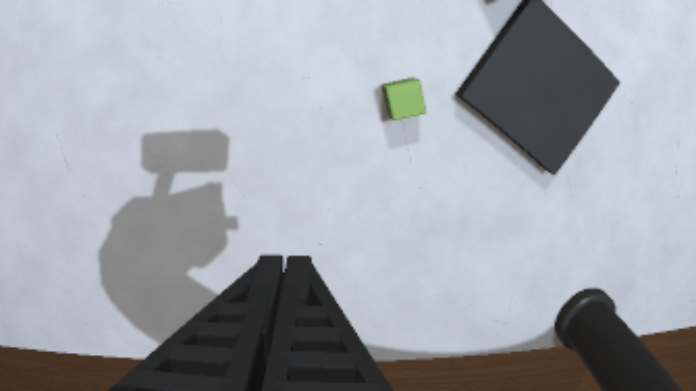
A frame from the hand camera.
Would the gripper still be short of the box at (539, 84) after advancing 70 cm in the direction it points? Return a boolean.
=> False
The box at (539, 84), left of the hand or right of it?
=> right
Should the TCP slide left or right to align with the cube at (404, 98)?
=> right
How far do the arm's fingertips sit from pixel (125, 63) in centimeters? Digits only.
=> 38.2
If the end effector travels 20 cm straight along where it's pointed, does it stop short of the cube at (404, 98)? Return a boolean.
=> True
